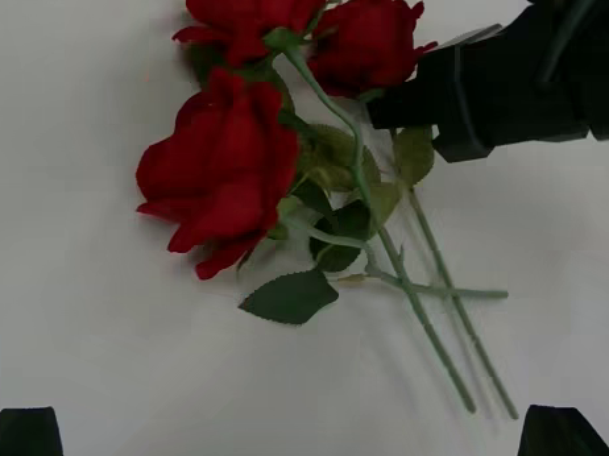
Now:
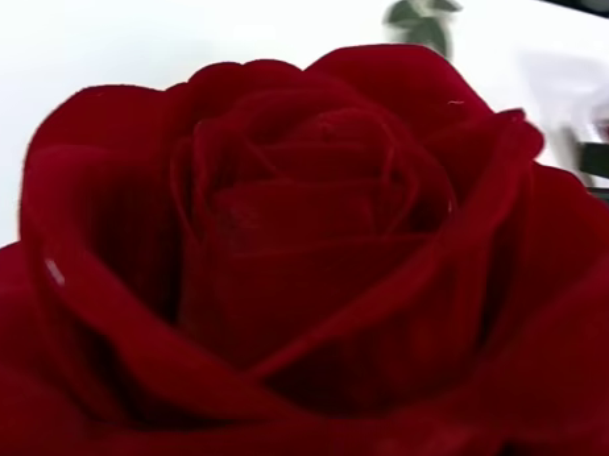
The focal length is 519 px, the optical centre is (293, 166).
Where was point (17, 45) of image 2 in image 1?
out of view
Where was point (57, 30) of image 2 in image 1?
out of view
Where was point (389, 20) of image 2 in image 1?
out of view
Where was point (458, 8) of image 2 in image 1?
out of view
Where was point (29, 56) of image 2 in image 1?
out of view
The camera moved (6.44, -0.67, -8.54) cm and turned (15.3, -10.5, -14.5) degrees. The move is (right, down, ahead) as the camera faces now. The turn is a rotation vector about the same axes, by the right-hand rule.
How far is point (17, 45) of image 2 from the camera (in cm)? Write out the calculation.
Same point in image 1: out of view, so can't triangulate
Depth by eye: about 35.5 cm
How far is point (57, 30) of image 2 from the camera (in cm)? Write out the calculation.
Same point in image 1: out of view, so can't triangulate
Depth by eye: about 37.4 cm
